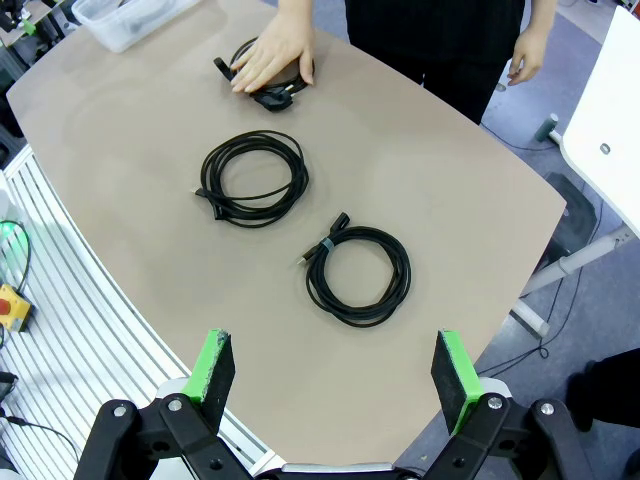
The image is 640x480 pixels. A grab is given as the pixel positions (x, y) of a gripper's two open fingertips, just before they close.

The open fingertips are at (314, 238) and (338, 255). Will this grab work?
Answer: Yes

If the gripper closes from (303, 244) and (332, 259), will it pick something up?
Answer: Yes

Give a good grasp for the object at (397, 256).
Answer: [[362, 253], [382, 224]]

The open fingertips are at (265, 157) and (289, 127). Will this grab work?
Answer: Yes

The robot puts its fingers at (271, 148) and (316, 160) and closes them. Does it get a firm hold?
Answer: No

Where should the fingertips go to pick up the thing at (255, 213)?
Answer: [[193, 184], [228, 180]]

